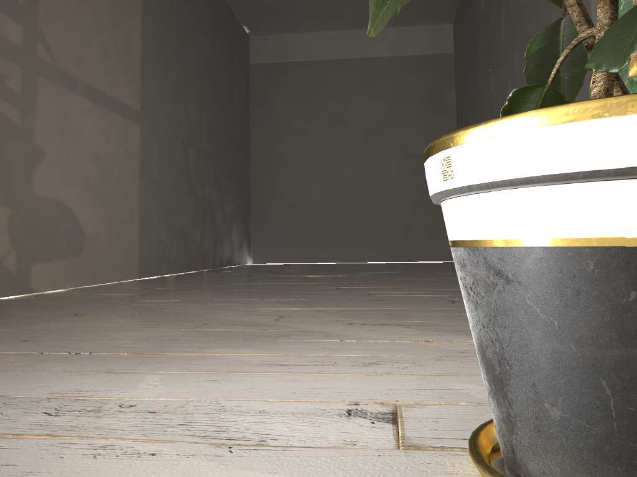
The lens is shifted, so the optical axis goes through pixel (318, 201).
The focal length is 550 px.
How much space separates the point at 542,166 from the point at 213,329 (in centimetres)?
118

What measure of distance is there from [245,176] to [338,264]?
5.36 feet

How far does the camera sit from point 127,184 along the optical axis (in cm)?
367

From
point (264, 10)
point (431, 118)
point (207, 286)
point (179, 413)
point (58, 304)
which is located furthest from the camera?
point (431, 118)

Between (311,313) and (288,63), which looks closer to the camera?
(311,313)

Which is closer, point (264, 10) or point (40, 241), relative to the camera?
point (40, 241)

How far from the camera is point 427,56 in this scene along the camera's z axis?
275 inches

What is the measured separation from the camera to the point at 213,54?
5.67m

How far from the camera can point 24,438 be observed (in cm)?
61

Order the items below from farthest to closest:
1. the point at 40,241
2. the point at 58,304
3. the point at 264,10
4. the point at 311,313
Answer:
1. the point at 264,10
2. the point at 40,241
3. the point at 58,304
4. the point at 311,313

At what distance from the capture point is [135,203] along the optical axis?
379 cm

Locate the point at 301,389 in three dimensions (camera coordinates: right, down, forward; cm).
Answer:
(-2, 27, 80)

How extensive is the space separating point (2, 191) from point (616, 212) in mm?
2659

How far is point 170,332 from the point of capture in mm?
1360

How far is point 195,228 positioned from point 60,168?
213 centimetres

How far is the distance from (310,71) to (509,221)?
274 inches

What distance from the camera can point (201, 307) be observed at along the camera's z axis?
1952 mm

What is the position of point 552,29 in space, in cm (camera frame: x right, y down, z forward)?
(28, -20, 65)

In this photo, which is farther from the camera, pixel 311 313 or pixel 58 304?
pixel 58 304

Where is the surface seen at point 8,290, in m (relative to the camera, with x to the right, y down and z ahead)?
(-1.40, 0.40, 2.49)

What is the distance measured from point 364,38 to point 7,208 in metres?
5.45

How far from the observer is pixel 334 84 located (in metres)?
7.09

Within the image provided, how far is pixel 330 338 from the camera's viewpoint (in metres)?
1.24
